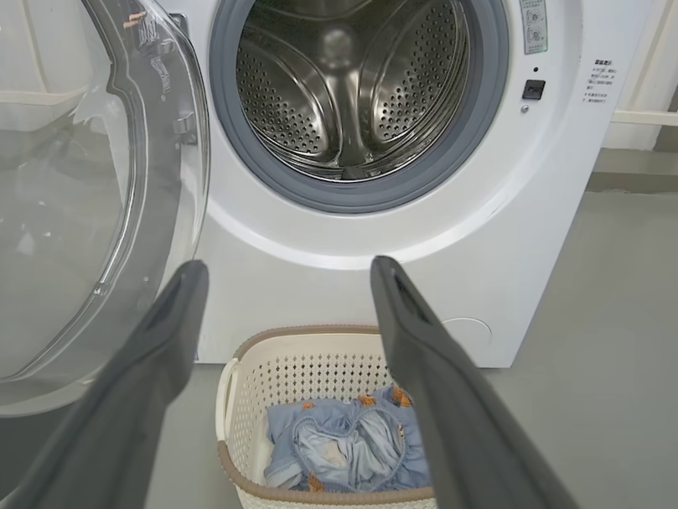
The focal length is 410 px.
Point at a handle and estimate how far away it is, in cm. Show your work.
Location: (225, 388)
Edges: (218, 440), (229, 361)
Size in pixels = √((229 - 218)² + (440 - 361)²) = 80 px
True size ≈ 8.5 cm
Depth = focal length · true size / size in pixels = 410 · 8.5 / 80 = 43.6 cm
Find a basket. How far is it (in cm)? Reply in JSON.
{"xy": [299, 363], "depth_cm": 56.6}
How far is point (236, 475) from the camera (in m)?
0.380
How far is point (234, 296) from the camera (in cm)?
56.2
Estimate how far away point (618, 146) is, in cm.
139.1
